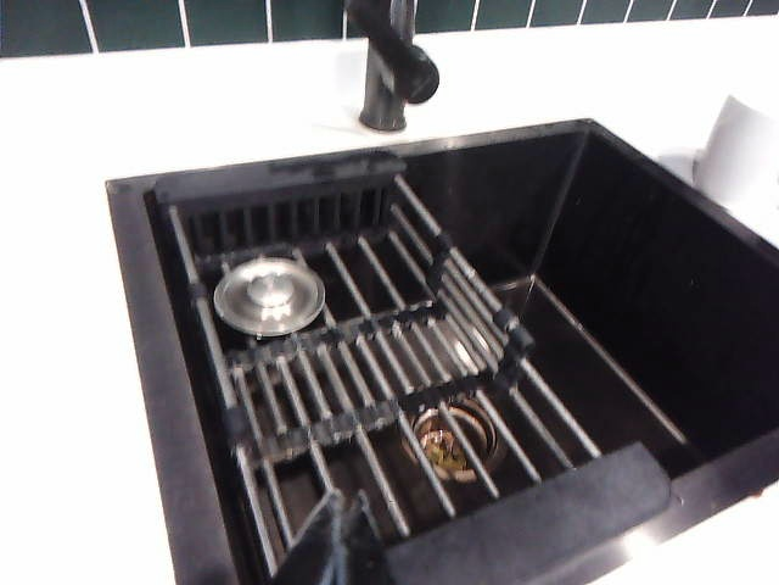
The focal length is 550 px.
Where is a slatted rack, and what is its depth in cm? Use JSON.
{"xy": [353, 378], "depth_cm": 40.5}
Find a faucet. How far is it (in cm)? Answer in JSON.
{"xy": [402, 73], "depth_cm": 46.3}
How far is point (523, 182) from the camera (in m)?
0.606
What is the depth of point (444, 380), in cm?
41.6
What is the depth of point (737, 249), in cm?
48.0
